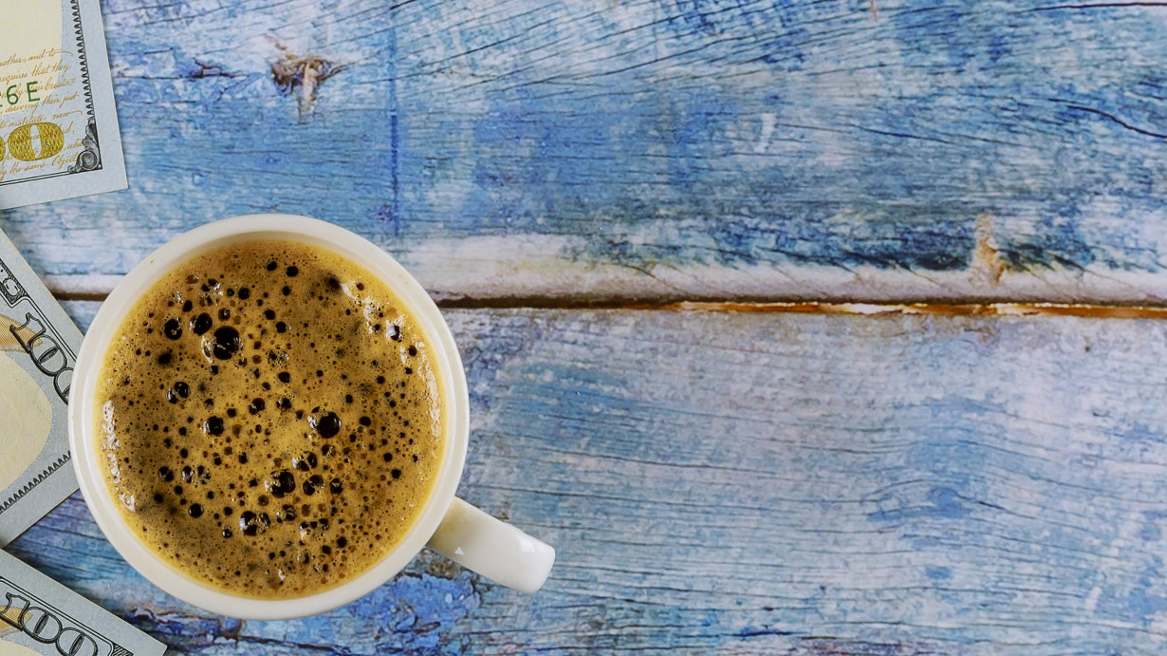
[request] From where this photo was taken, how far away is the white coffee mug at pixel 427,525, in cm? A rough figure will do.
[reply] Looks like 24 cm.
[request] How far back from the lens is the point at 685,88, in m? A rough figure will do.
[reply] Somewhere near 0.28 m.
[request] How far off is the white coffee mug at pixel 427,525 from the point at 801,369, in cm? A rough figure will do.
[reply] 9 cm or so.
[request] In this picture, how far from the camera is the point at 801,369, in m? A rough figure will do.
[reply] Close to 0.28 m.
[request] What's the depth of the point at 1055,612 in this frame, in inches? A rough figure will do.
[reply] Looks like 11 in.
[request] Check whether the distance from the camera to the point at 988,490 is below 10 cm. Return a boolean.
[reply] false
